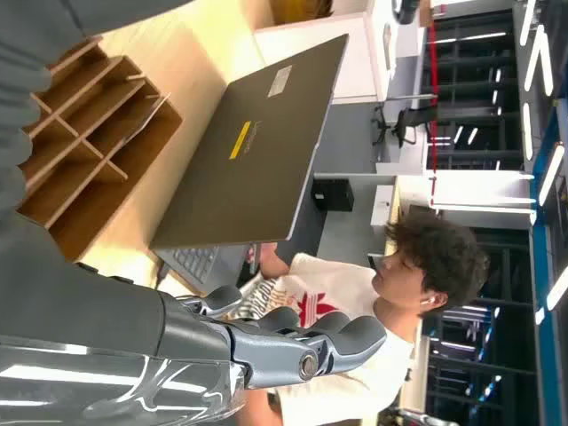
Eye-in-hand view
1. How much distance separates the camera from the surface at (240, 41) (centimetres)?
The surface at (240, 41) sits about 69.5 centimetres away.
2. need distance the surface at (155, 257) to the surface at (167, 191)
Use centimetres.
About 10.0 centimetres, straight-line.
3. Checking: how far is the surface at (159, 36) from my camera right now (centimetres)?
It's 52.6 centimetres away.
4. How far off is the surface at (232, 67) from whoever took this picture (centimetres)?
Its depth is about 68.5 centimetres.
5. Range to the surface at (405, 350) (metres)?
That's 0.920 metres.
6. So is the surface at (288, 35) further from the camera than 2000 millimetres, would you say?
no
